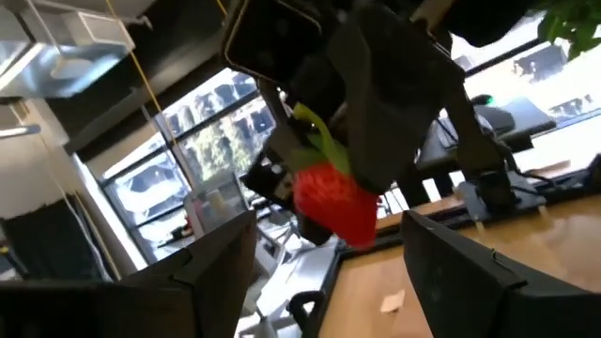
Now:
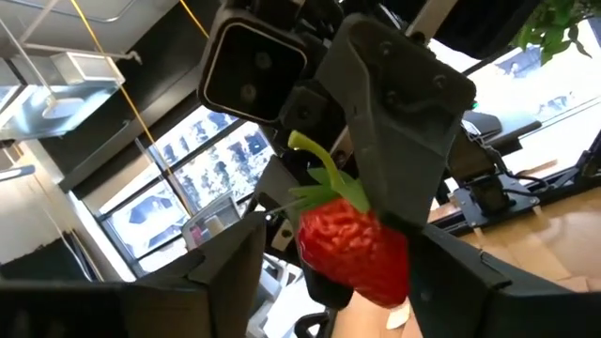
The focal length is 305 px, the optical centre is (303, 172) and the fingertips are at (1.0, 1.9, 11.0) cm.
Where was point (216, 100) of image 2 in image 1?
[237, 61]
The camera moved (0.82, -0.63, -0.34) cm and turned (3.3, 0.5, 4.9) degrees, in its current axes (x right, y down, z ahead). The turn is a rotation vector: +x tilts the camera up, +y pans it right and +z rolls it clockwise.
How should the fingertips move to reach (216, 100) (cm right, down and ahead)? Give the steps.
Match in image 1: (237, 61)
Lens distortion: small
With the camera's turn undone = (237, 61) rotated by (-3.3, -0.5, -4.9) degrees = (227, 86)
Parallax in y = 86 - 100 = -14 px
Pixels from centre = 86 - 172 = -86 px
Depth = (focal length * move down - pixels from centre * move ahead) / parallax = (305 * (-0.63) - (-86) * (-0.34)) / (-14) = (-192.15 - 29.24) / (-14) = -221.39 / (-14) = 15.8 cm
Right of the camera = (x - centre x) * depth / focal length = (216 - 303) * 15.8 / 305 = -4.5 cm
Down from the camera = (y - centre y) * depth / focal length = (100 - 172) * 15.8 / 305 = -3.7 cm
Offset = (right, down, depth) - fingertips = (-4.5, -3.7, 15.8) - (1.0, 1.9, 11.0) = (-5.5, -5.6, 4.8) cm
Is that point where the fingertips would close? no
